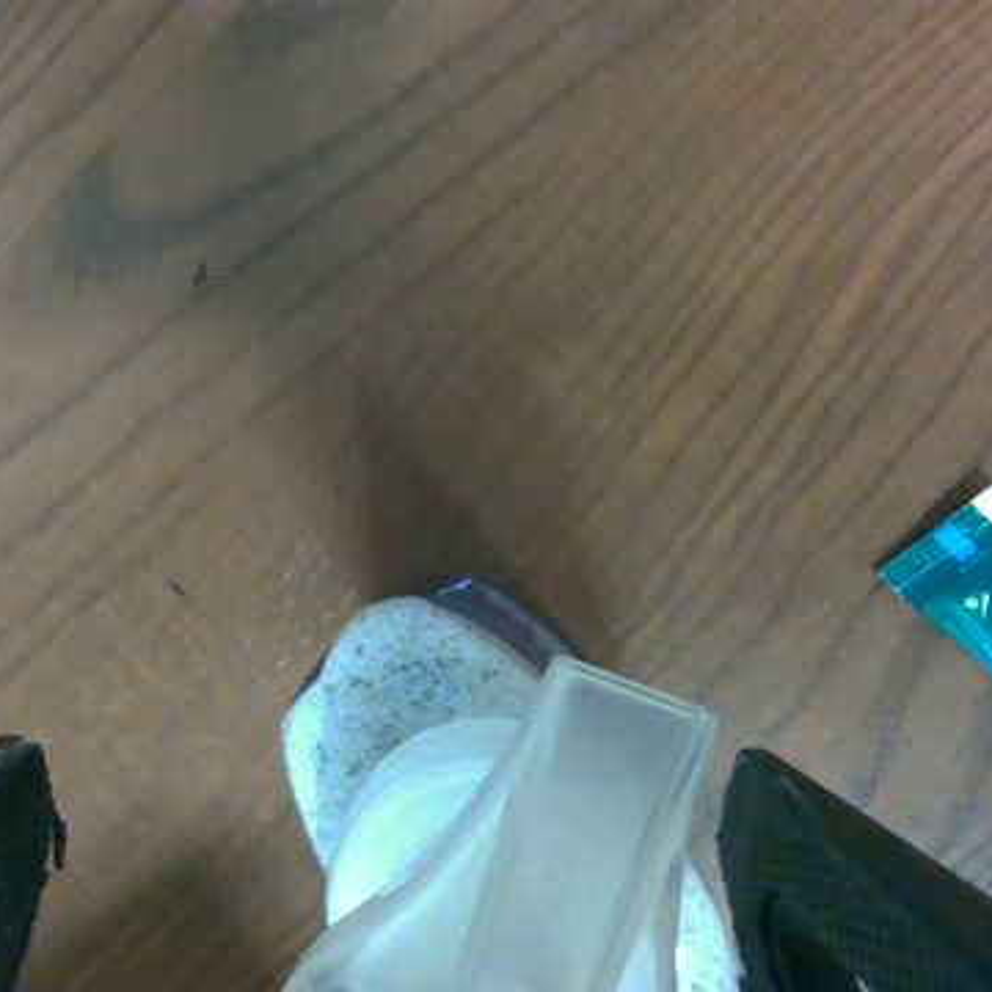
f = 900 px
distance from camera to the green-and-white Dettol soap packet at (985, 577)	203 millimetres
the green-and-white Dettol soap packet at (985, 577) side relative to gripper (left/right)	right
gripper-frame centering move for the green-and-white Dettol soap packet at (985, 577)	right 139 millimetres and down 31 millimetres
